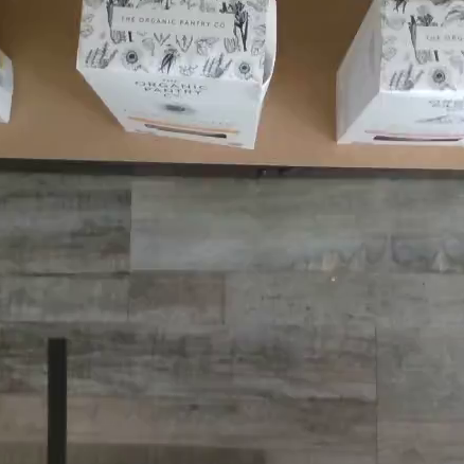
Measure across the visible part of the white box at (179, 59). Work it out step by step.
Actual size ~ 12.2 cm
Endpoints: (79, 48), (272, 70)
Apparent size = sqrt((272 - 79)**2 + (70 - 48)**2) = 194 px
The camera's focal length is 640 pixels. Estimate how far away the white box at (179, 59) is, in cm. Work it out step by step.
Depth = focal length * actual size / apparent size = 640 * 12.2 / 194 = 40.2 cm
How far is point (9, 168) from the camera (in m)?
0.659
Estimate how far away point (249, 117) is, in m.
0.473
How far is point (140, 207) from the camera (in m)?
0.654
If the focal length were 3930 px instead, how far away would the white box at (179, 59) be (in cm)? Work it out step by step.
Depth = focal length * actual size / apparent size = 3930 * 12.2 / 194 = 247.1 cm
